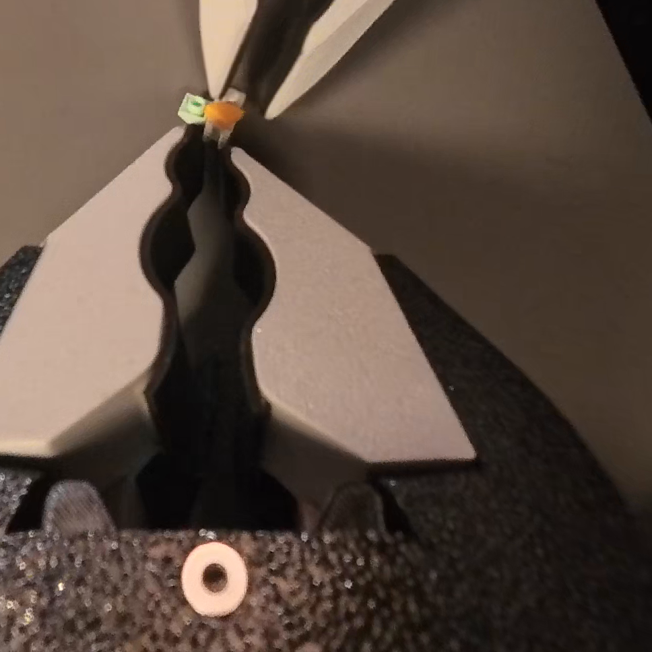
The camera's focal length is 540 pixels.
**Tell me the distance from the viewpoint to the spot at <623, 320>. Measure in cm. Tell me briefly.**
Looking through the camera, the spot at <623, 320> is about 19.4 centimeters away.

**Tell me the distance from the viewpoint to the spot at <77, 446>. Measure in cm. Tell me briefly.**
Looking through the camera, the spot at <77, 446> is about 6.5 centimeters away.

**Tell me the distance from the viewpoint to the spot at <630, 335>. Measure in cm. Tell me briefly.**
Looking through the camera, the spot at <630, 335> is about 19.4 centimeters away.

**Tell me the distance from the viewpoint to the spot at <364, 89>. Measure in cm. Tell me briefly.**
Looking through the camera, the spot at <364, 89> is about 16.7 centimeters away.

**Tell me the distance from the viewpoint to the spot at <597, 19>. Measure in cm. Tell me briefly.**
Looking through the camera, the spot at <597, 19> is about 21.0 centimeters away.

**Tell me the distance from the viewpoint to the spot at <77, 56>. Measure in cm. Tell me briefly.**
Looking through the camera, the spot at <77, 56> is about 13.1 centimeters away.

